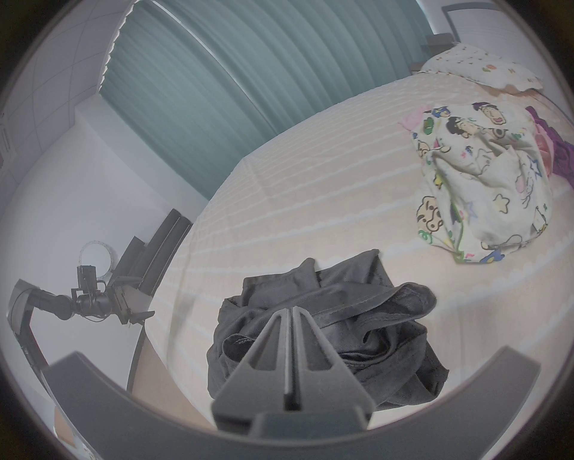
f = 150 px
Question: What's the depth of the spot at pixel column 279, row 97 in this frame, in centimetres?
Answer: 110

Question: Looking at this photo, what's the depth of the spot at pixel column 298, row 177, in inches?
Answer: 17

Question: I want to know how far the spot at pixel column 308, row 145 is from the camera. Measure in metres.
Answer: 0.56

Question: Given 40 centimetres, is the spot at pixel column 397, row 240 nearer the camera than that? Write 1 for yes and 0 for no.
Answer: 1

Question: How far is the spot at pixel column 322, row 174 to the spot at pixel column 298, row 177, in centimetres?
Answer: 8

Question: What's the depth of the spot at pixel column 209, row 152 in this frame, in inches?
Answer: 65

